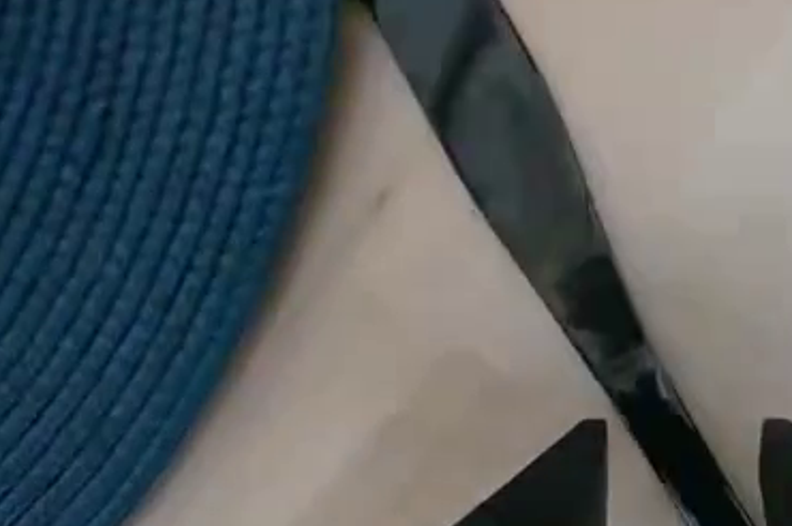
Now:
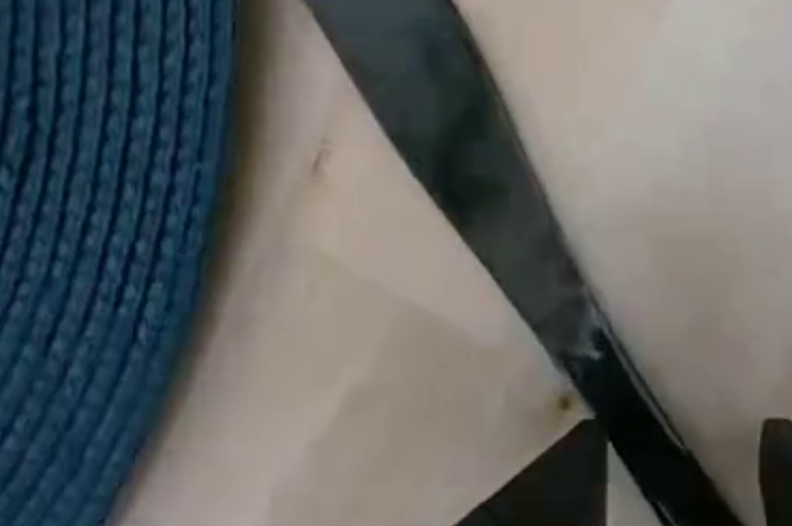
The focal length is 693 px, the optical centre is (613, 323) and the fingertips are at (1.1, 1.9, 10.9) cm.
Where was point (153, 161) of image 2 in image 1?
[223, 179]
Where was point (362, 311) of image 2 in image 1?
[407, 345]
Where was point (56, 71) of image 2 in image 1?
[137, 79]
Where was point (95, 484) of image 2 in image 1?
[122, 480]
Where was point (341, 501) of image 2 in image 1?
[364, 519]
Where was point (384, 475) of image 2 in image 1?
[410, 499]
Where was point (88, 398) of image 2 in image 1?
[125, 396]
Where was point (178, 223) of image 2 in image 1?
[241, 241]
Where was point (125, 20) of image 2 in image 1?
[214, 40]
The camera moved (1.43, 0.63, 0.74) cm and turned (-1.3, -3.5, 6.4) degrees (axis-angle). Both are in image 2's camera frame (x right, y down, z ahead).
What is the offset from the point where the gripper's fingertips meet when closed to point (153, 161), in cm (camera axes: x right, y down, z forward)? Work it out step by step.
In image 1: (223, 179)
Lens distortion: small
Without the rotation = (223, 179) rotated by (1.3, 3.5, -6.4) degrees = (262, 208)
Disparity in x = 262 - 153 = 109 px
Pixels from centre = 262 - 613 = -351 px
Depth = (focal length * move right - pixels from centre * move ahead) / disparity = (693 * 1.43 - (-351) * 0.74) / 109 = (990.99 - (-259.74)) / 109 = 1250.73 / 109 = 11.5 cm
Right of the camera = (x - centre x) * depth / focal length = (153 - 613) * 11.5 / 693 = -7.6 cm
Down from the camera = (y - centre y) * depth / focal length = (161 - 323) * 11.5 / 693 = -2.7 cm
From the fingertips = (right, down, depth) - fingertips = (-7.6, -2.7, 11.5) - (1.1, 1.9, 10.9) = (-8.7, -4.6, 0.6) cm
Would the fingertips close on that exact spot? no
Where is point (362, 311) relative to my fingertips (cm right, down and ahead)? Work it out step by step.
In image 1: (407, 345)
Lens distortion: small
Without the rotation = (407, 345) rotated by (1.3, 3.5, -6.4) degrees = (455, 349)
Disparity in x = 455 - 362 = 93 px
Pixels from centre = 455 - 613 = -158 px
Depth = (focal length * move right - pixels from centre * move ahead) / disparity = (693 * 1.43 - (-158) * 0.74) / 93 = (990.99 - (-116.92)) / 93 = 1107.91 / 93 = 11.9 cm
Right of the camera = (x - centre x) * depth / focal length = (362 - 613) * 11.9 / 693 = -4.3 cm
Down from the camera = (y - centre y) * depth / focal length = (311 - 323) * 11.9 / 693 = -0.2 cm
From the fingertips = (right, down, depth) - fingertips = (-4.3, -0.2, 11.9) - (1.1, 1.9, 10.9) = (-5.4, -2.1, 1.0) cm
Would the fingertips close on that exact spot? no
